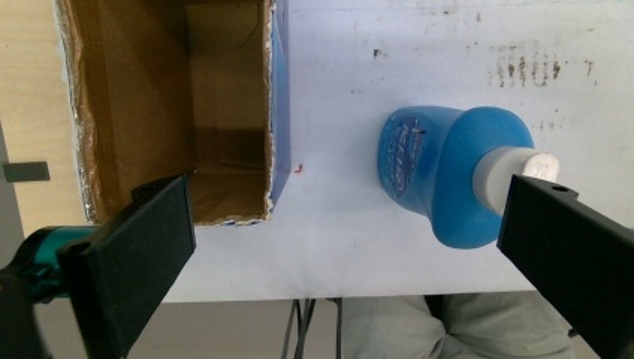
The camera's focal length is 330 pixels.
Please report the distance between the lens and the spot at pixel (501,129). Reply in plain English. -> 16.3 cm or so.
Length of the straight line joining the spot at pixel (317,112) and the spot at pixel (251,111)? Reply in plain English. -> About 6.5 cm.
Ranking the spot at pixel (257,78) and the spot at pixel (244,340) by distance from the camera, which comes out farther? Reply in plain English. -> The spot at pixel (244,340) is the farther one.
